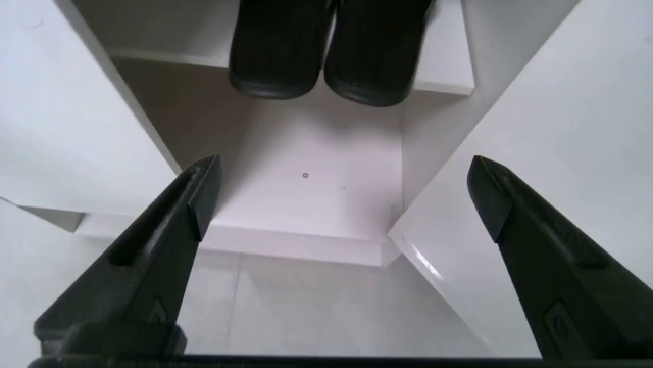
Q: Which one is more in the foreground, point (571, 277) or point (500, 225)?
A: Point (571, 277)
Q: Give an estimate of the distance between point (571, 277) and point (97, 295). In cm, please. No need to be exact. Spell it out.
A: Ten centimetres
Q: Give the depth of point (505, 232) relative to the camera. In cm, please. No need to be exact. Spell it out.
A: Ten centimetres
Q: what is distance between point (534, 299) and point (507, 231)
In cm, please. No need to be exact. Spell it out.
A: Two centimetres
